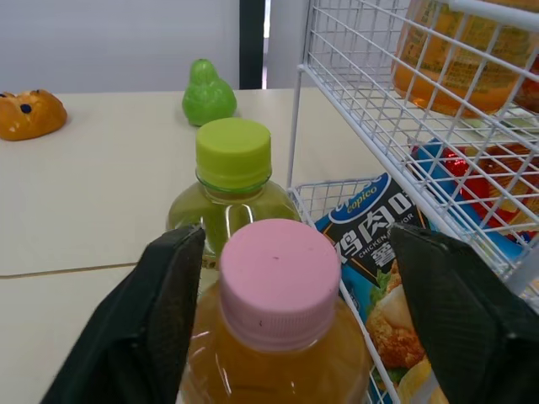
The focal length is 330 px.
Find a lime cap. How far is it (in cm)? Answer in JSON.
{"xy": [232, 145], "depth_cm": 12.4}
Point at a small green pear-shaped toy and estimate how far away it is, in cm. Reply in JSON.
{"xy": [208, 101], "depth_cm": 43.0}
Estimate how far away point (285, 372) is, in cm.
8.4
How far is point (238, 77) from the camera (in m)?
0.689
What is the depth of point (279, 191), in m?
0.151
